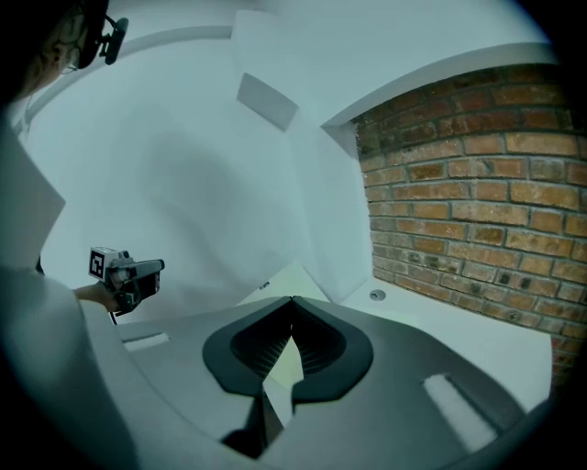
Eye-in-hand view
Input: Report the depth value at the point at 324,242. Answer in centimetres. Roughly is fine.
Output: Approximately 53 centimetres.
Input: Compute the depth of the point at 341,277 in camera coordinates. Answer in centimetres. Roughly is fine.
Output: 53 centimetres, roughly.
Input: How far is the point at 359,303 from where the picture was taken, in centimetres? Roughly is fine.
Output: That's 48 centimetres.
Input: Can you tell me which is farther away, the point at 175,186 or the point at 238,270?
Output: The point at 238,270 is farther.
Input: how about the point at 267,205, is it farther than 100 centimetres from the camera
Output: no
